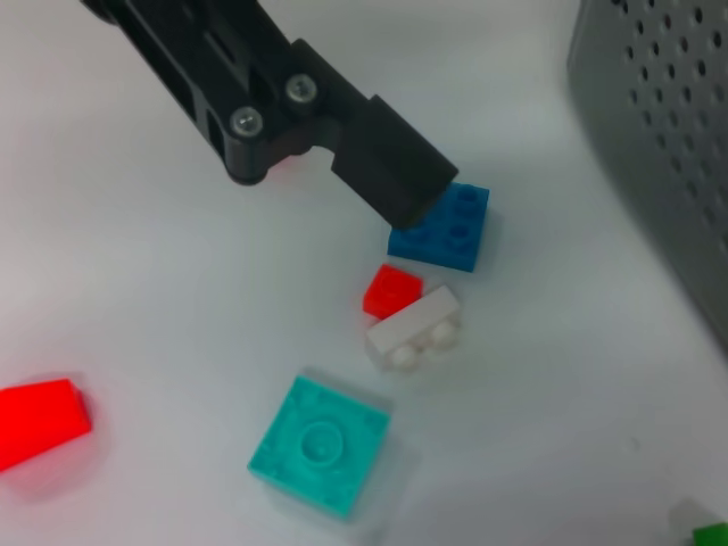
- camera distance the spot at column 134, row 307 minus the spot at column 600, row 528: 3.5 cm
- camera distance the spot at column 328, row 162 minus the spot at column 127, row 509: 6.7 cm
- camera distance the spot at column 88, row 129 minus the white brick at pixel column 415, row 328: 5.8 cm
- Euclidean distance the spot at column 328, row 162 to the blue block at pixel column 446, row 228: 5.8 cm
- dist the white brick at pixel column 415, row 328 to the spot at column 40, row 480: 12.1 cm
- spatial distance the spot at column 134, row 307 to the spot at column 600, row 528: 16.3 cm
